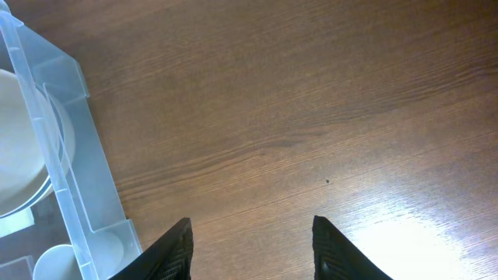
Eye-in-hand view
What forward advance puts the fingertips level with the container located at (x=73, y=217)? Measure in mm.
Close to 130 mm.
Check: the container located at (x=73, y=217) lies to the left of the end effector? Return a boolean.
True
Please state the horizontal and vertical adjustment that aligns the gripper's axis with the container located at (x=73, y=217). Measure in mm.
It's 182 mm left and 111 mm down in the gripper's frame.
